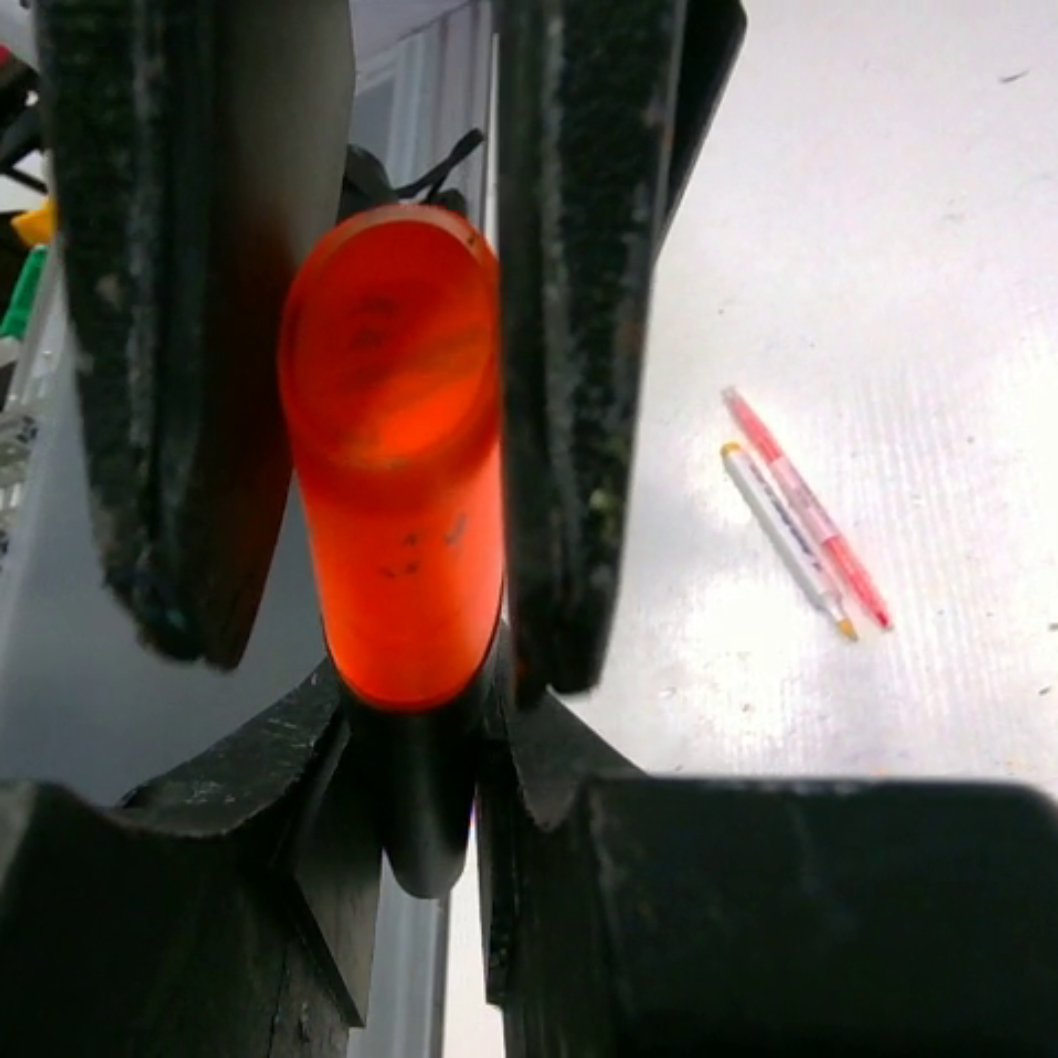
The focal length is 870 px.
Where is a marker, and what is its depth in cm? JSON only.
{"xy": [787, 537], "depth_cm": 41.0}
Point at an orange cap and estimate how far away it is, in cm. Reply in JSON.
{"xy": [389, 339], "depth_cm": 6.9}
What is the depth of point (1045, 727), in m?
0.332
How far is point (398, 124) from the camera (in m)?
0.694
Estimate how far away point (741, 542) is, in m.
0.426
